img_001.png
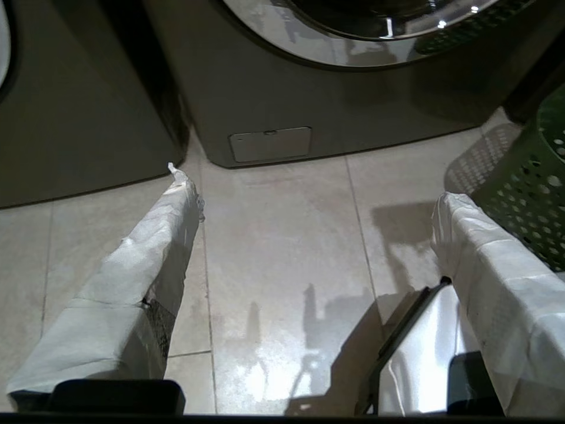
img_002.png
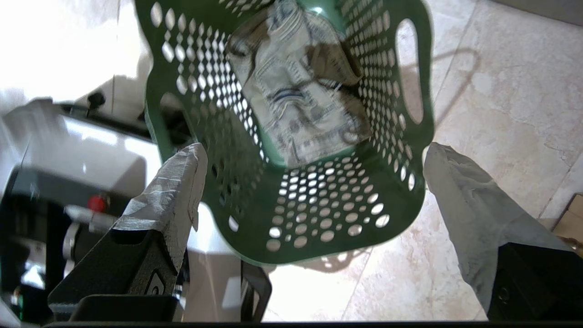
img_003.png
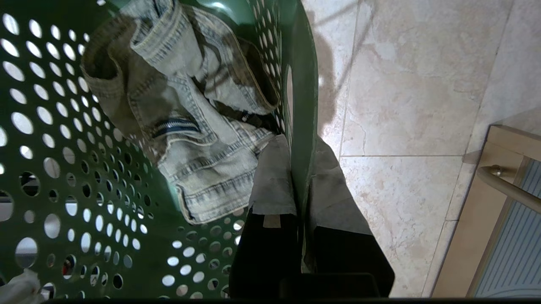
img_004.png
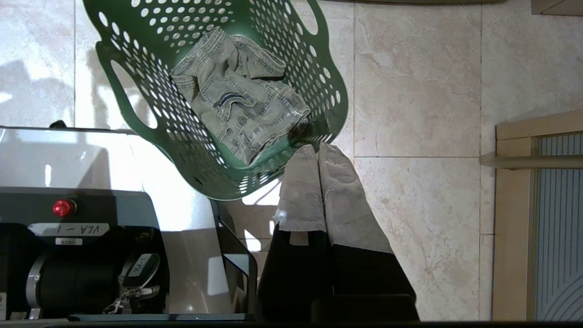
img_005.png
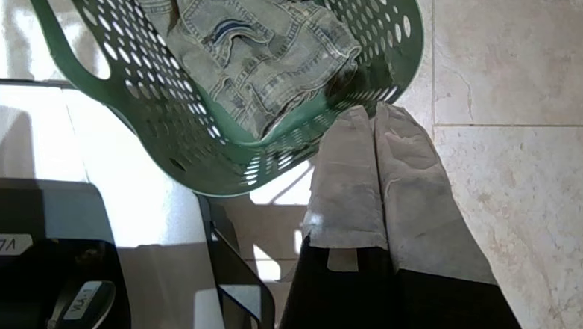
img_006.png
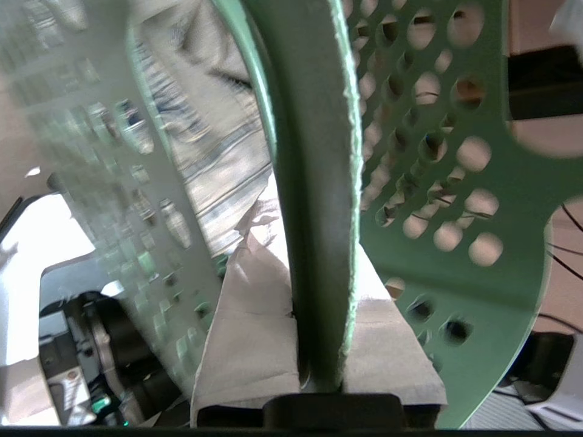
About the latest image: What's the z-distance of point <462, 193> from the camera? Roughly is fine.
About 0.25 m.
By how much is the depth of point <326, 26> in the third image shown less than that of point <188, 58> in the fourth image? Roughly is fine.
0.15 m.
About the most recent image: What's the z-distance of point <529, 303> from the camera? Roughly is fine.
About 0.24 m.
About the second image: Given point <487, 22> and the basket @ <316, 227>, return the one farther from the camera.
Point <487, 22>.
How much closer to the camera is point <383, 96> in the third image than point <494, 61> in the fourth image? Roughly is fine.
0.12 m.
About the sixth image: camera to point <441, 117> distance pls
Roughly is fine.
About 0.24 m.
